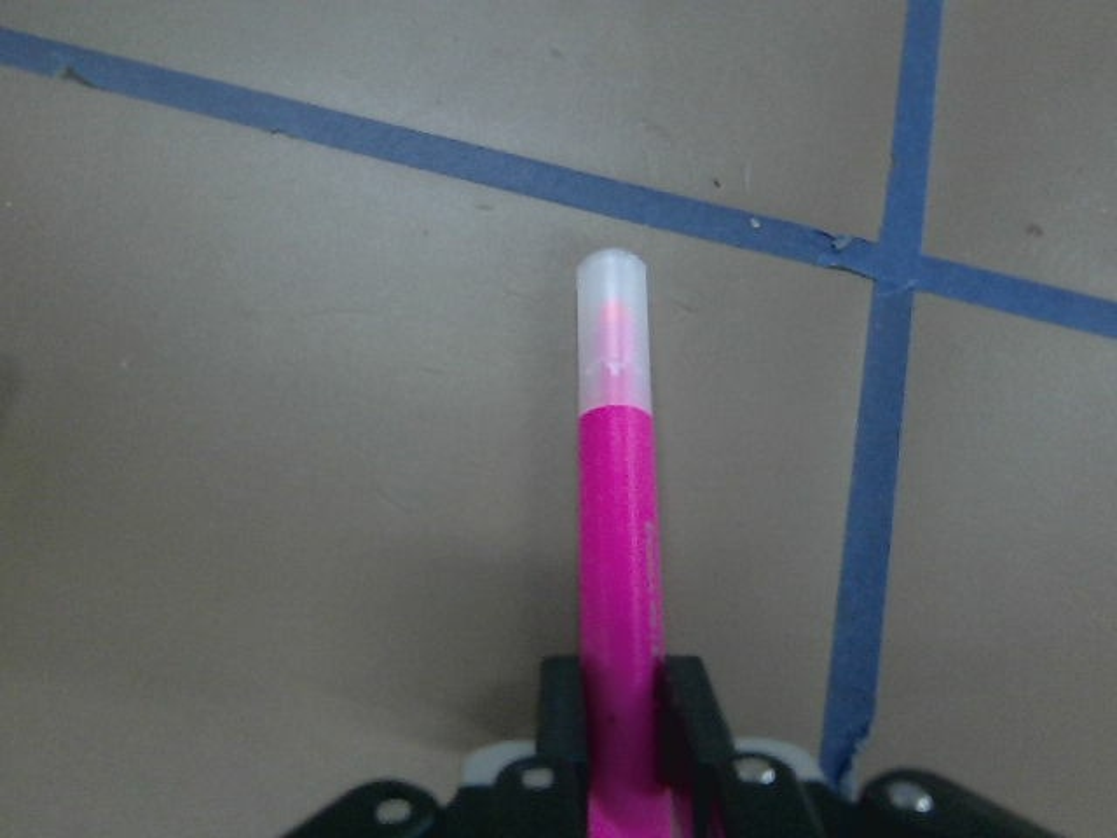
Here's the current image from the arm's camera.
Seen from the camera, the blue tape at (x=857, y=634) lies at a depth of 166 mm.
